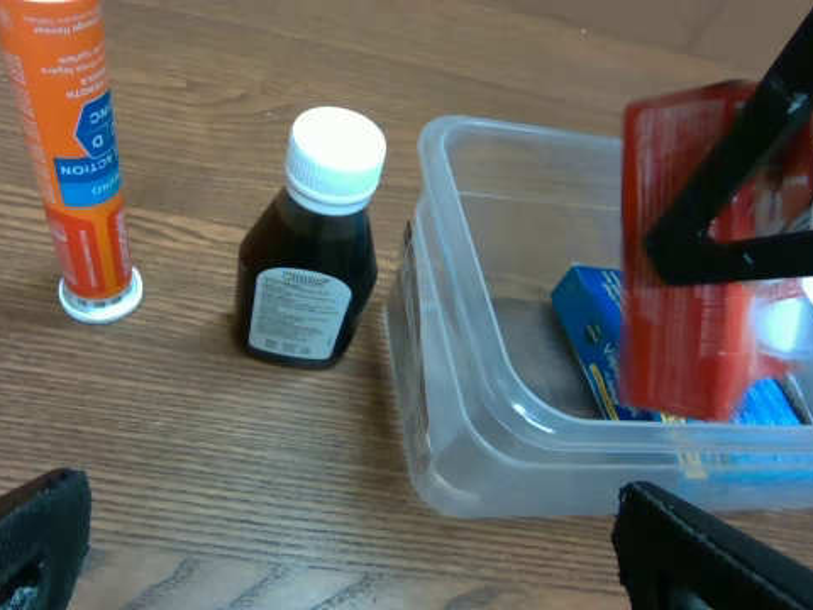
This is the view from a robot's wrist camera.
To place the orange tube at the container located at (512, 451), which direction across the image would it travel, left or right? Right.
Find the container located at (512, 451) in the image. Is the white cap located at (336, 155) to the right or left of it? Left.
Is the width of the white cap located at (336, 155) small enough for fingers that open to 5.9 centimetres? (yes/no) Yes.
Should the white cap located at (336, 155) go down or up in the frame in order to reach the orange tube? Up.
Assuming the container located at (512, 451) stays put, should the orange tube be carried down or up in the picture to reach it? Down.
